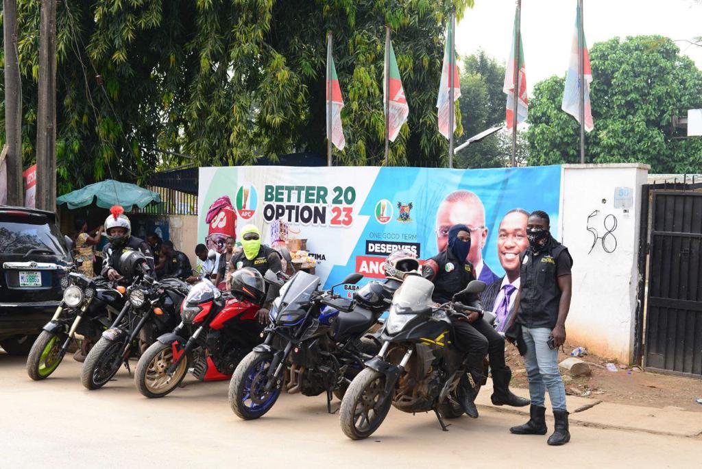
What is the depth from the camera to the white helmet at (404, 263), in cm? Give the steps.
Opposite edges: (384, 266), (419, 266)
True size parallel to the image plane ≈ 31.2 cm
Size in the image = 419 - 384 = 35 px
Focal length ≈ 800 px
Distance = focal length * true size / size in the image = 800 * 31.2 / 35 = 713.1 cm
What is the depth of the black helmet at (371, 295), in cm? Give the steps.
Opposite edges: (353, 295), (384, 295)
True size parallel to the image plane ≈ 28.0 cm
Size in the image = 384 - 353 = 31 px
Distance = focal length * true size / size in the image = 800 * 28.0 / 31 = 722.6 cm
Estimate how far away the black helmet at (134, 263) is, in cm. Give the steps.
Opposite edges: (118, 266), (149, 266)
True size parallel to the image plane ≈ 33.4 cm
Size in the image = 149 - 118 = 31 px
Distance = focal length * true size / size in the image = 800 * 33.4 / 31 = 861.9 cm
